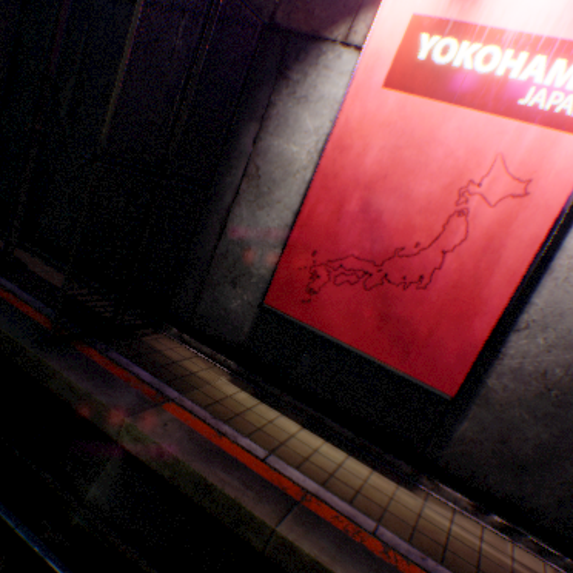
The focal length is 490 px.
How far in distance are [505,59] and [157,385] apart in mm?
5365

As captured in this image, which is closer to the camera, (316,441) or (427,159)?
(427,159)

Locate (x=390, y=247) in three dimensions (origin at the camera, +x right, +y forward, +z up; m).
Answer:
(1.18, 6.23, 0.44)

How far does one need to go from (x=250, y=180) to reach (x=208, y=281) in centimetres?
169

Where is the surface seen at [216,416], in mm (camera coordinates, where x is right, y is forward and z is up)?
(-912, 6117, -1671)

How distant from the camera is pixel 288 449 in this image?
20.0 feet

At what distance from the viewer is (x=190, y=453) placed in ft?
16.8

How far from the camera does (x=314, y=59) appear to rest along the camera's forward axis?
23.7 feet

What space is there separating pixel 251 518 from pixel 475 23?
5.64 m

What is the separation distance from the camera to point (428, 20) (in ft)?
19.8

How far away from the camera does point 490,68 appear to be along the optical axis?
583cm

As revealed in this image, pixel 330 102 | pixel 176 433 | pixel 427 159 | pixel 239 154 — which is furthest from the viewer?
pixel 239 154

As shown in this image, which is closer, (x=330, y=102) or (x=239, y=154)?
(x=330, y=102)

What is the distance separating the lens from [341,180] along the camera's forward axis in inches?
254

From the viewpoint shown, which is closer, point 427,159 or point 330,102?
point 427,159

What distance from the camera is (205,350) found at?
7865 millimetres

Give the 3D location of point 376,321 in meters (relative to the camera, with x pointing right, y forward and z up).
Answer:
(1.06, 6.31, -0.45)

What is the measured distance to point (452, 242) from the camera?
5.98 m

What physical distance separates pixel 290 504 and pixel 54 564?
2367 millimetres

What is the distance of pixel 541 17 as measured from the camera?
5656mm

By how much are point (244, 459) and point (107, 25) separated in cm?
773

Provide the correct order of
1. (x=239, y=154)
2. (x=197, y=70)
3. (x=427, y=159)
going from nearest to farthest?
(x=427, y=159), (x=197, y=70), (x=239, y=154)

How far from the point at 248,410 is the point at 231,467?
4.86 feet
